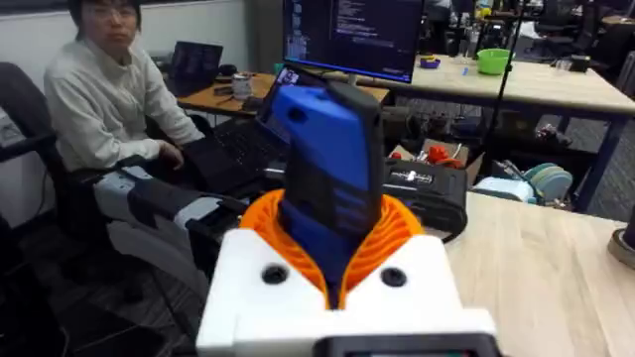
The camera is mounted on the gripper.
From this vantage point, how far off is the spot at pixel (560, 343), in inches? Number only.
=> 19.3
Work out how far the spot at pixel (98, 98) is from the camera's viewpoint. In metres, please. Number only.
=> 1.224
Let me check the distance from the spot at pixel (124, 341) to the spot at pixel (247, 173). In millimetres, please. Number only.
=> 938
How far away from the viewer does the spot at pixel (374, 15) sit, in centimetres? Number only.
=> 138.0
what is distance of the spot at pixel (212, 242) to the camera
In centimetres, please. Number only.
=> 37.0
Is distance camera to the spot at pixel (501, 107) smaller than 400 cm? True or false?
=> true
